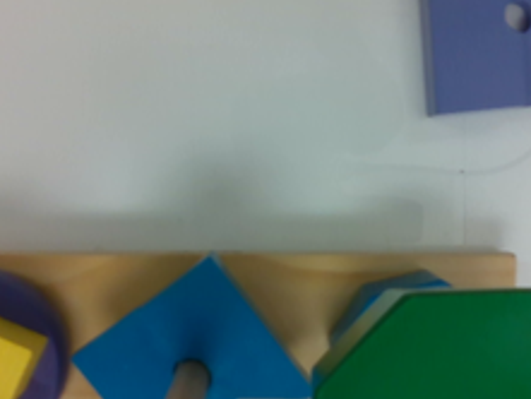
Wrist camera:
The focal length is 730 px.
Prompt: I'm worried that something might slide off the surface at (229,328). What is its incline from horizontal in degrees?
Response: 2 degrees

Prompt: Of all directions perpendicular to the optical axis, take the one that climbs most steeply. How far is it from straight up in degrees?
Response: 87 degrees

